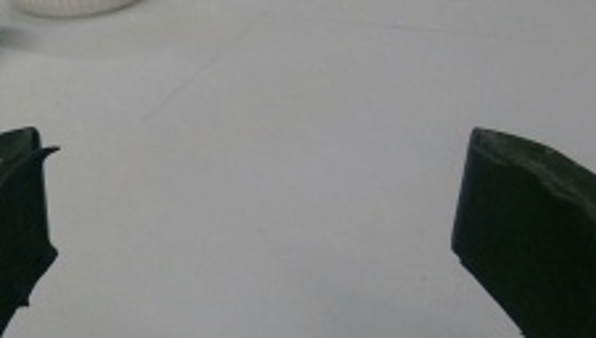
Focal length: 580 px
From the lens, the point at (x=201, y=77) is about 30.2 cm away.
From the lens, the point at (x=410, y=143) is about 24.8 cm away.
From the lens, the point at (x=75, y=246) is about 20.3 cm away.
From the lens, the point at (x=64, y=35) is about 35.9 cm away.
